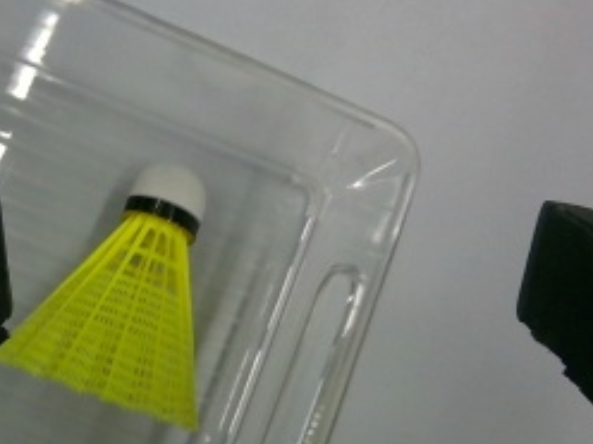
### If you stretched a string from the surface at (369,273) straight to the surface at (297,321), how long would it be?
1.4 inches.

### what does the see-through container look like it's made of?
it looks like it's made of clear plastic.

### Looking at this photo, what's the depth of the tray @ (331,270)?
8.3 inches.

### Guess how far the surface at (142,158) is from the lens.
7.5 inches.

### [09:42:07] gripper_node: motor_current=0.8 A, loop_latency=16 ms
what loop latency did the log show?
16 ms

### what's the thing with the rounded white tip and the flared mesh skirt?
that's a badminton shuttlecock.

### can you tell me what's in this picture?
a yellow shuttlecock with a white tip is lying in a clear tray on a plain pale surface, with dark gripper fingers at the left and right edges.

